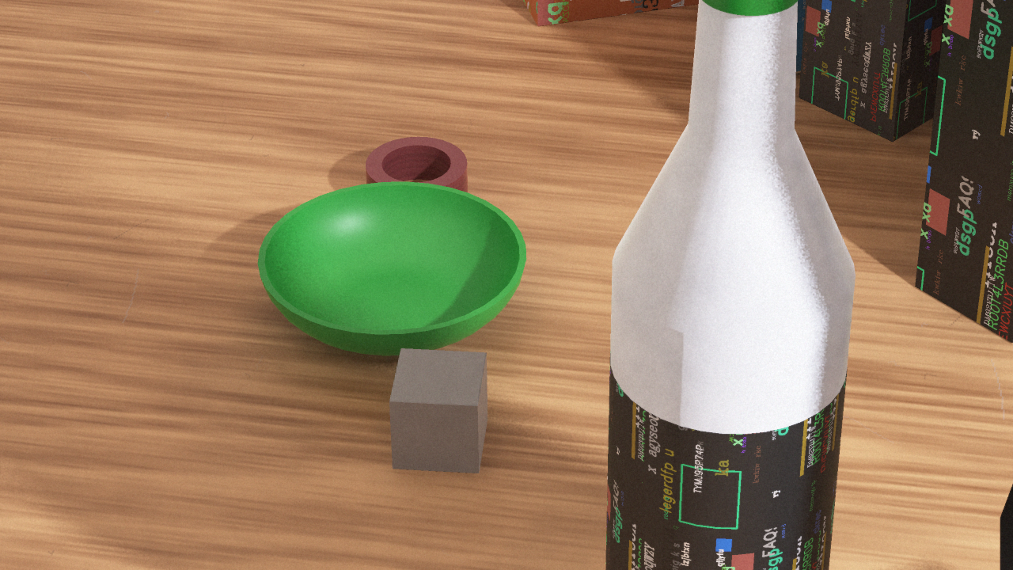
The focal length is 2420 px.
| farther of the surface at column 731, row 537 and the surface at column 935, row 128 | The surface at column 935, row 128 |
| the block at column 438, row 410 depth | 95.0 centimetres |
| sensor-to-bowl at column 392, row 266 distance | 107.8 centimetres |
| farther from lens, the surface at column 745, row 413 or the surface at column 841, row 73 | The surface at column 841, row 73 |
